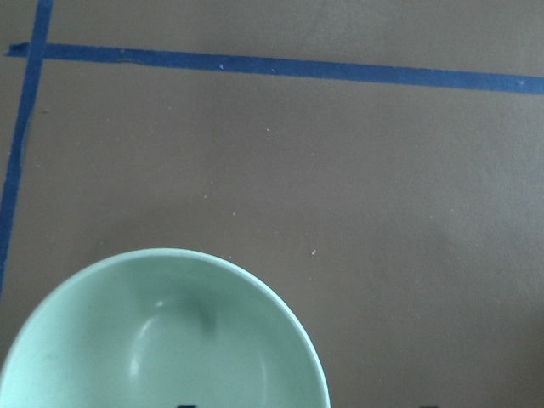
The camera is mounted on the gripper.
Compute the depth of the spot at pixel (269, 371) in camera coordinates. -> roughly 0.204 m
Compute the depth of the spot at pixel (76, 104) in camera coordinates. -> roughly 0.231 m
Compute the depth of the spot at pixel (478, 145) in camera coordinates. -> roughly 0.217 m
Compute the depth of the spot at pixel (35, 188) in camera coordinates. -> roughly 0.226 m
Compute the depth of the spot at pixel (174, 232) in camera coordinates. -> roughly 0.220 m
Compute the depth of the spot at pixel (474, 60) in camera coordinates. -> roughly 0.222 m
